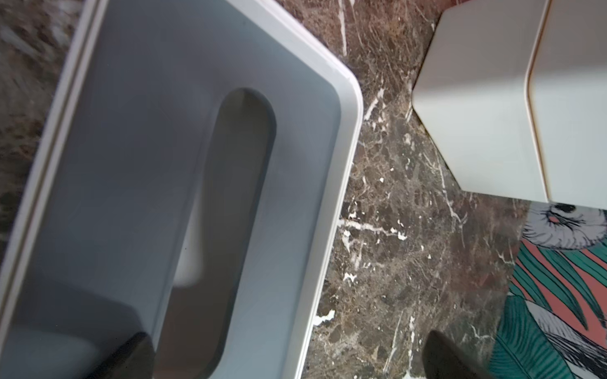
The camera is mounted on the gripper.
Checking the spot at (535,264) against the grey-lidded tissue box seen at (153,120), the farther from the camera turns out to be the spot at (535,264).
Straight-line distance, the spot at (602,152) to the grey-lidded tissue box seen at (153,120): 343 millimeters.
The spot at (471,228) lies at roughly 472 millimeters from the camera.
